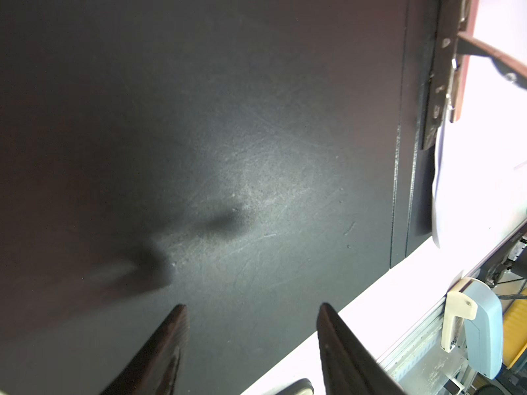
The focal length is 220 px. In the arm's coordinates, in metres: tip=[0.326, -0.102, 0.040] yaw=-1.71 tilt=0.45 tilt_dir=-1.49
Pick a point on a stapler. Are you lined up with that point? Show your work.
Stapler: pixel (472, 303)
Spot straight below the gripper: (224, 278)
Error right in the picture ≈ 0.360 m
Error up in the picture ≈ -0.164 m
Picture right, in the arm's axes = (cos(yaw), sin(yaw)) = (cos(-1.71), sin(-1.71)) = (-0.139, -0.990)
Picture up, in the arm's axes = (-sin(yaw), cos(yaw)) = (0.990, -0.139)
Move = error right * picture right + error up * picture up = 0.360 * (-0.139, -0.990) + (-0.164) * (0.990, -0.139) = (-0.212, -0.334) m
New position = tip + move = (0.326, -0.102) + (-0.212, -0.334) = (0.114, -0.436) m
Length of the move = sqrt((-0.212)^2 + (-0.334)^2) = 0.396 m
Lined up (within 0.02 m)? 0.396 >= 0.02, so no
